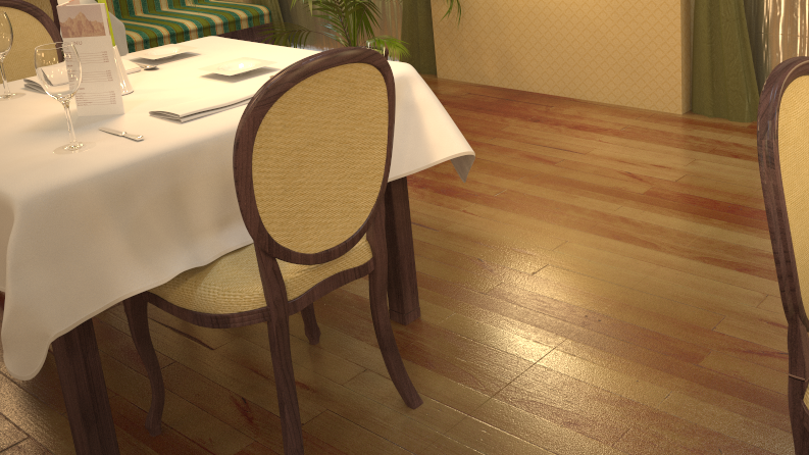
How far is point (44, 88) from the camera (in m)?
2.577
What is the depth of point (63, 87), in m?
1.893
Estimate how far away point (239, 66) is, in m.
2.544
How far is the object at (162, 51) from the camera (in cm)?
281.5
